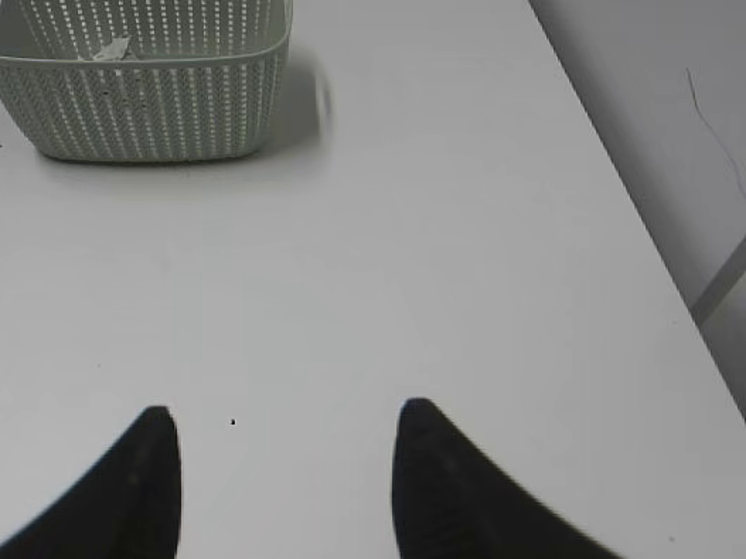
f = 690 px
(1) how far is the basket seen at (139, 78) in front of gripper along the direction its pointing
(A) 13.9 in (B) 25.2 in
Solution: A
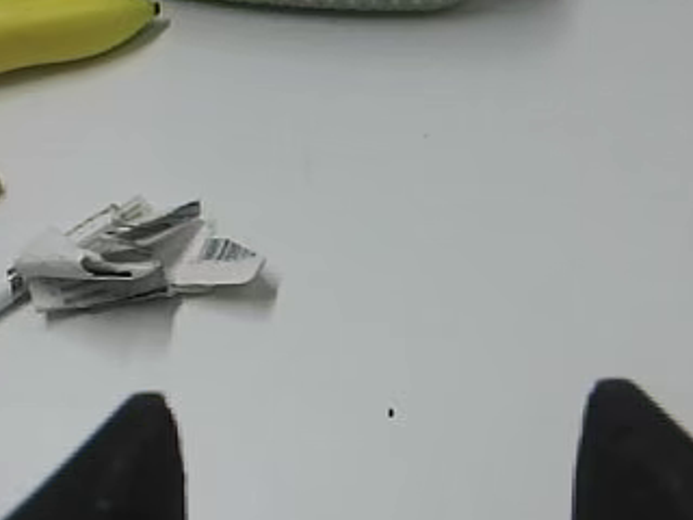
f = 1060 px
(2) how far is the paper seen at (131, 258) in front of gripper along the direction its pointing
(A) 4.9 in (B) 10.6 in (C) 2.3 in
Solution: B
